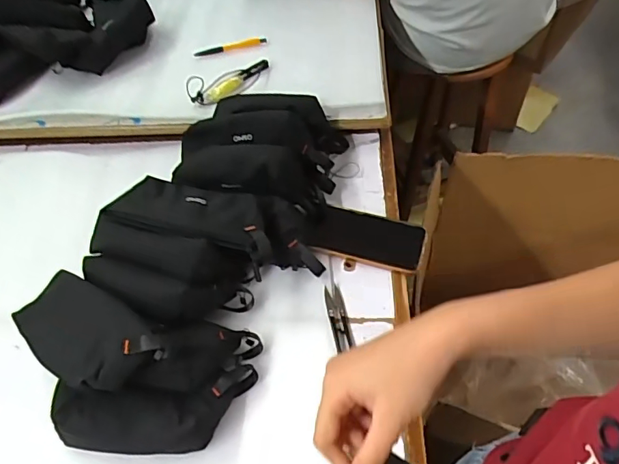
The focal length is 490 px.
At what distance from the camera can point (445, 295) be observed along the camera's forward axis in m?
1.27

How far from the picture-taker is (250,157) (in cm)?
62.8

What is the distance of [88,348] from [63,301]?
8.9 centimetres

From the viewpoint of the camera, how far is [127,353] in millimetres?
487

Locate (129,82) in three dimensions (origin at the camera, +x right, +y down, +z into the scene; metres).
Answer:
(-0.308, -0.255, 0.839)

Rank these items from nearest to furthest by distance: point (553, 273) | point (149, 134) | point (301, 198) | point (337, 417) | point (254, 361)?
1. point (337, 417)
2. point (254, 361)
3. point (301, 198)
4. point (149, 134)
5. point (553, 273)

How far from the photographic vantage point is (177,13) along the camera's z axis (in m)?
1.10

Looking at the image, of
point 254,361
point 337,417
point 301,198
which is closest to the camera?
point 337,417

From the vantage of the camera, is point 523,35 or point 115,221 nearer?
point 115,221

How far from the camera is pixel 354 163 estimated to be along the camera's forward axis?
29.31 inches

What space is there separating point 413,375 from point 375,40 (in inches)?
28.09

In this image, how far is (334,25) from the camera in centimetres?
94.4

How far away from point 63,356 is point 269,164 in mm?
318

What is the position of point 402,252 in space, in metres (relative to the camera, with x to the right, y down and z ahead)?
(0.126, 0.028, 0.662)

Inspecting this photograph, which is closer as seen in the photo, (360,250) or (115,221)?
(115,221)

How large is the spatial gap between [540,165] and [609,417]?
0.85m

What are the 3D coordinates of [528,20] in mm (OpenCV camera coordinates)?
(466, -449, 1045)

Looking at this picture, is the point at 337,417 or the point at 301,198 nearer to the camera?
the point at 337,417

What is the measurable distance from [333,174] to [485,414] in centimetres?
39.8

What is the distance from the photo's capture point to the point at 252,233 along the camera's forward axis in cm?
57.8

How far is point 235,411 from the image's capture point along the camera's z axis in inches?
20.97

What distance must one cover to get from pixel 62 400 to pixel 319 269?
0.32m

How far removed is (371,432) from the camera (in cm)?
32.8
